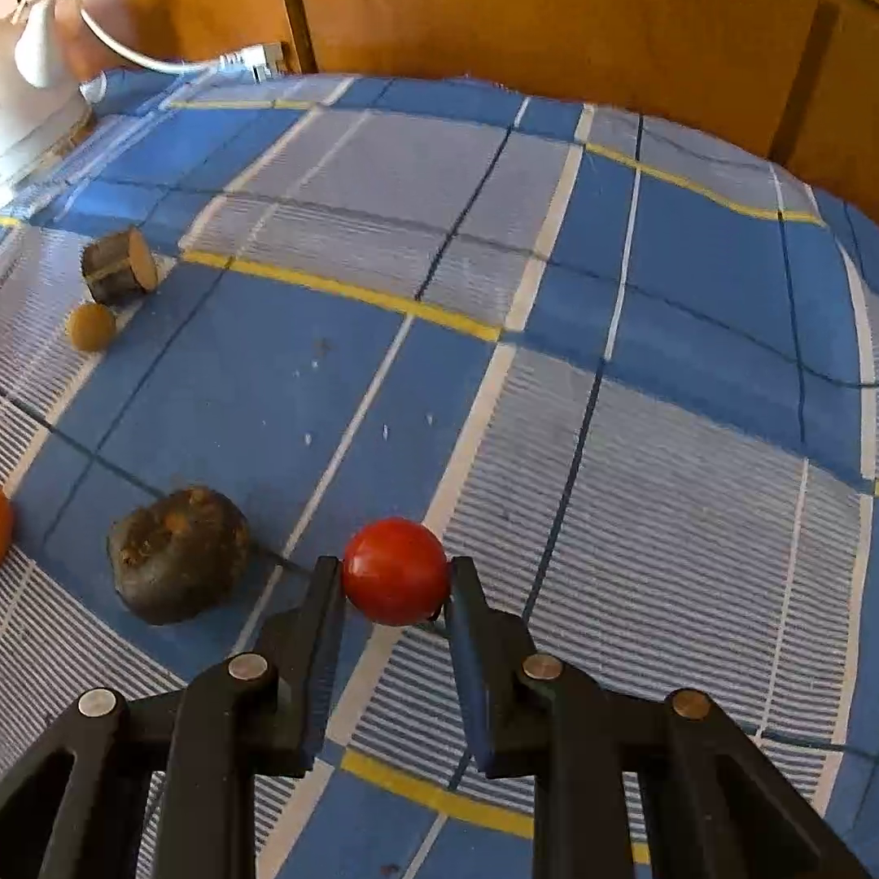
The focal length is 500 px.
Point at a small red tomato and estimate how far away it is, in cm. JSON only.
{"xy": [396, 571], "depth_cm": 10.9}
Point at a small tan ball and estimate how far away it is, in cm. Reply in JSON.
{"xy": [91, 327], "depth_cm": 19.4}
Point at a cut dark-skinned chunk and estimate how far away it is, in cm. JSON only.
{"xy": [120, 266], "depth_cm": 19.2}
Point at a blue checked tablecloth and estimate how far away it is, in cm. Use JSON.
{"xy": [649, 358], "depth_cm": 17.7}
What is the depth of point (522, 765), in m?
0.064
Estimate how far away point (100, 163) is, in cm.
29.2
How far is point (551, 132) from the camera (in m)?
0.248
